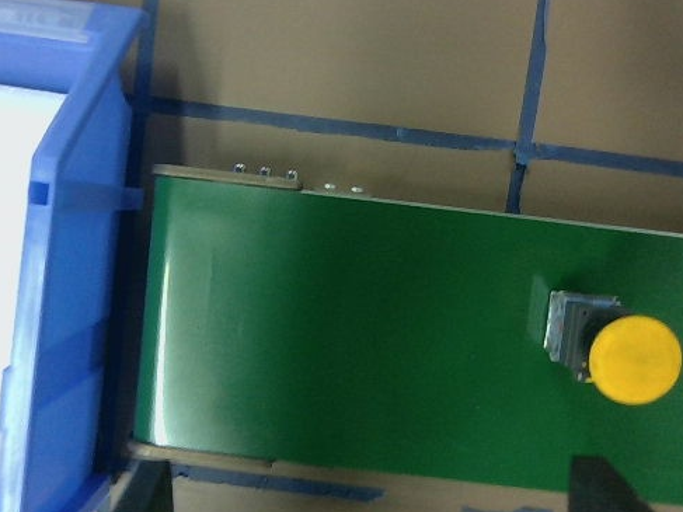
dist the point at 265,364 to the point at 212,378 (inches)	1.2
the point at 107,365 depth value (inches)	16.3
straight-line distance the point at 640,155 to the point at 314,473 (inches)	11.5
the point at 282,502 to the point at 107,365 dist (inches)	5.7
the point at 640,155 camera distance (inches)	16.4
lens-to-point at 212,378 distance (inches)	13.7
